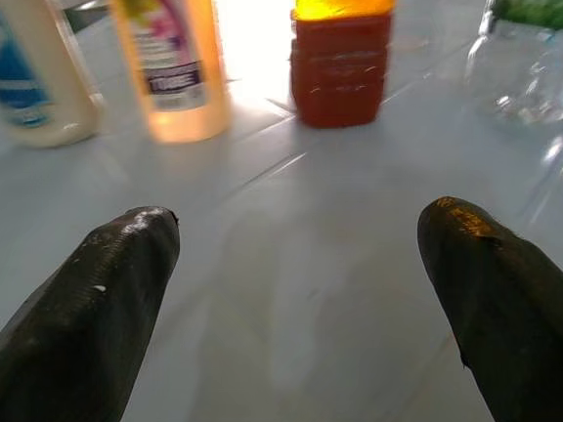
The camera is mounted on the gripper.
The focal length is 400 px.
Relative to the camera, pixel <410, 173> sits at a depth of 7.6 inches.
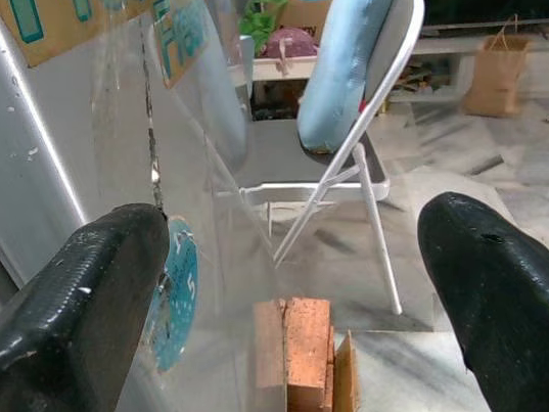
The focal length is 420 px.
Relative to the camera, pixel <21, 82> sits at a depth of 4.7 inches.
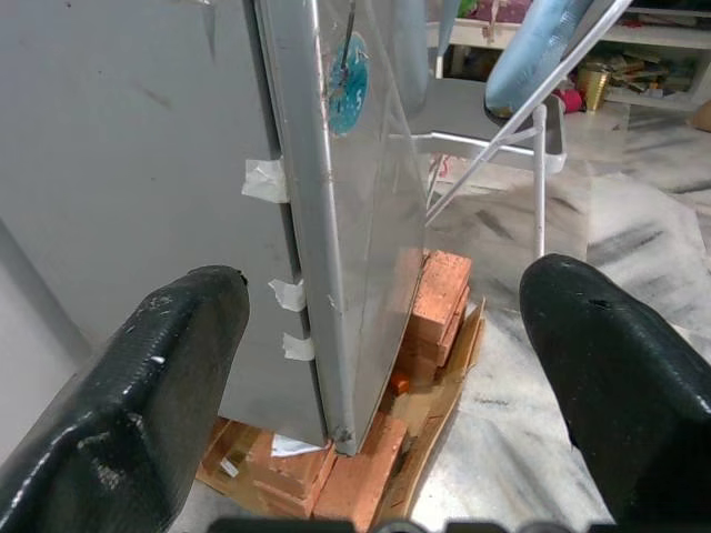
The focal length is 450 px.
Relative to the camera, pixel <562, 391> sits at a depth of 3.4 inches.
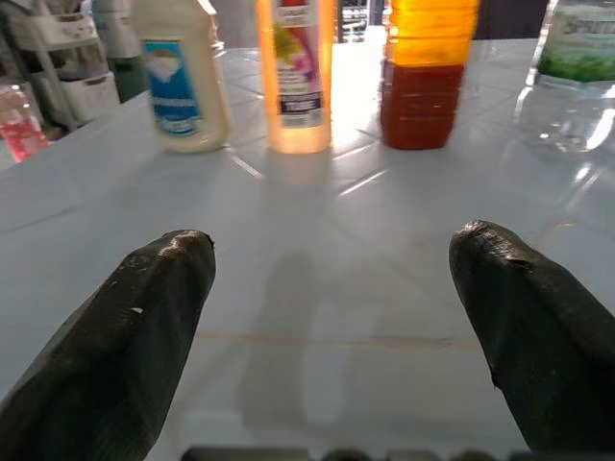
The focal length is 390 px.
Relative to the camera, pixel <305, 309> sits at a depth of 6.4 inches.
